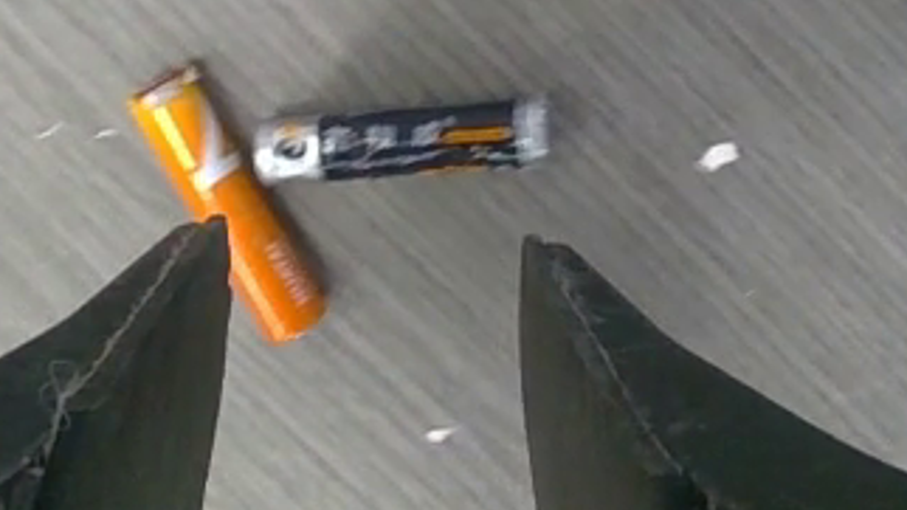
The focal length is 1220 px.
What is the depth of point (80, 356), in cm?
10.1
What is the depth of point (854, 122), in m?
0.166
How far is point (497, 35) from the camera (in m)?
0.173
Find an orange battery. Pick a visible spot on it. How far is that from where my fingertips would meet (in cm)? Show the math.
Where the fingertips would meet: at (367, 264), depth: about 14.9 cm
Orange battery: at (173, 108), depth: about 17.7 cm
Ahead = object depth - fingertip depth = 17.7 - 14.9 = 2.8 cm
Right of the fingertips: about -2.9 cm
Down from the fingertips: about -1.9 cm
Total distance = sqrt(ahead^2 + right^2 + down^2) = sqrt(2.8^2 + (-2.9)^2 + (-1.9)^2) = 4.5 cm
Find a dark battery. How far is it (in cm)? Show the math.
Location: (457, 136)
Opposite edges: (252, 154), (546, 130)
Apparent span = sqrt((546 - 252)^2 + (154 - 130)^2) = 295 px
Physical span: about 4.3 cm
Depth = focal length * physical span / apparent span = 1220 * 4.3 / 295 = 17.8 cm
